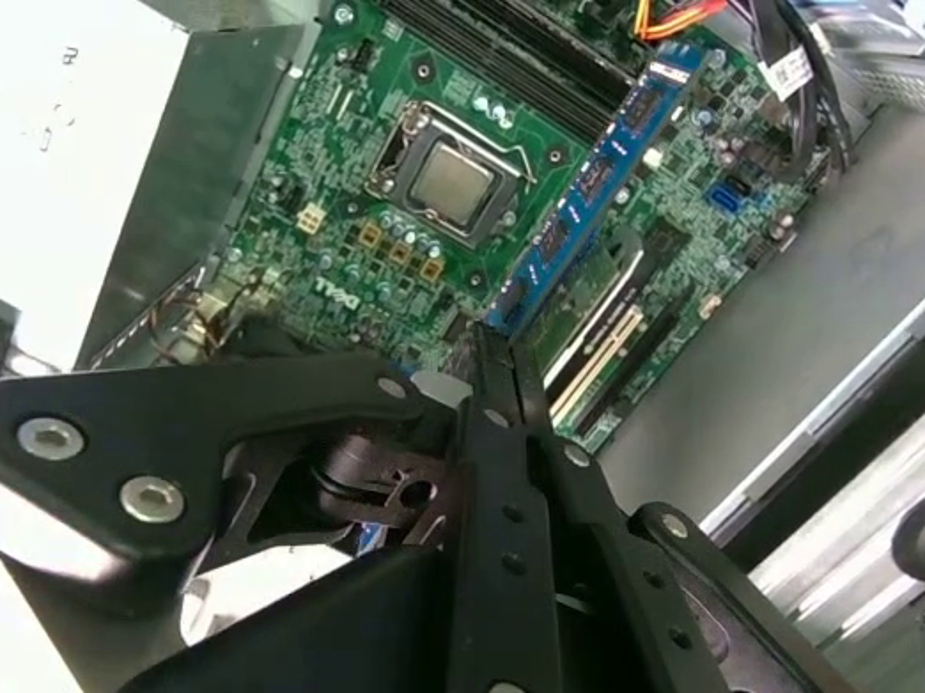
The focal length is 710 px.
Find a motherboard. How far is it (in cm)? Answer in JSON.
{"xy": [442, 126], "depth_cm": 33.9}
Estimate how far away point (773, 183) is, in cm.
34.3
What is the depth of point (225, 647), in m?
0.067
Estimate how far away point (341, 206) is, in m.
0.365
